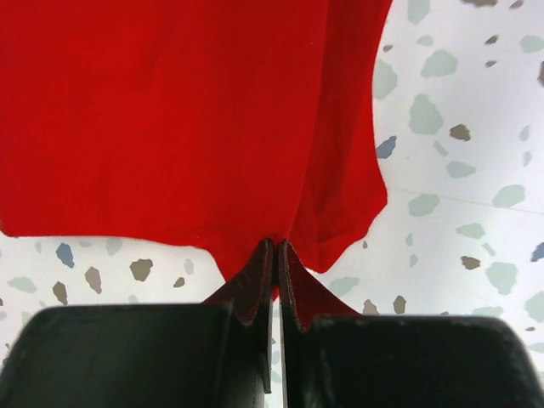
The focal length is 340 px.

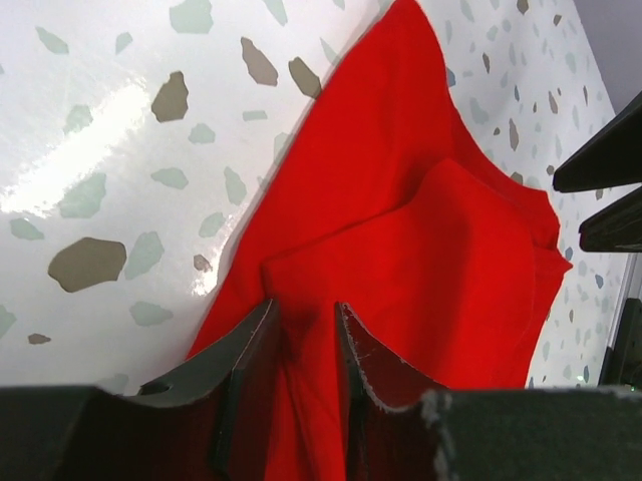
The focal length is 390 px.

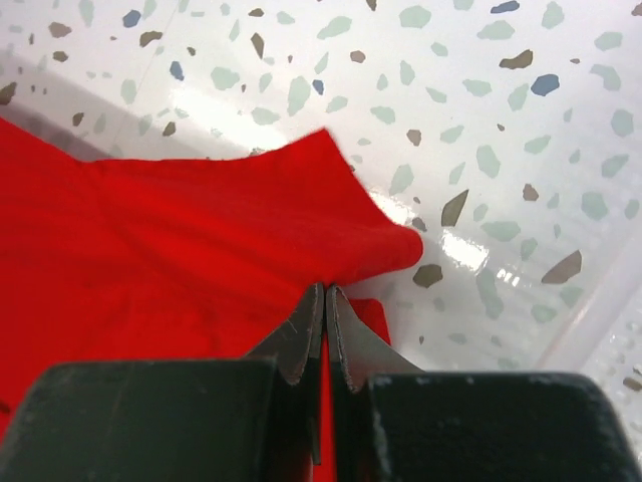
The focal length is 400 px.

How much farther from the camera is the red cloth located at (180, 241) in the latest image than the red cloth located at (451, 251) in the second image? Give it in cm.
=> 7.6 cm.
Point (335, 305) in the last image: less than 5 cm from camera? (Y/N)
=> N.
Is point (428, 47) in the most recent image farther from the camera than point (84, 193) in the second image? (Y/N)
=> Y.
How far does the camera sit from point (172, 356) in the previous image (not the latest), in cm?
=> 13.5 cm.
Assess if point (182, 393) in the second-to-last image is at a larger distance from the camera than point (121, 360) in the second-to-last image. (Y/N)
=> N.
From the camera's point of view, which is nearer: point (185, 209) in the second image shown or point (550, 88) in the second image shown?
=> Point (185, 209) in the second image shown.
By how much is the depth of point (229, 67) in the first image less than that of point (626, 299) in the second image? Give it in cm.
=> 23.3 cm.
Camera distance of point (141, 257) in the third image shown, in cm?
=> 27.5 cm.
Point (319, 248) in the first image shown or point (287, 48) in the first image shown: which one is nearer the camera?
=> Point (287, 48) in the first image shown.
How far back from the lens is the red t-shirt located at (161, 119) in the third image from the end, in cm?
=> 19.5 cm.
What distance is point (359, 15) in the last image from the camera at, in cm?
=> 25.8 cm.
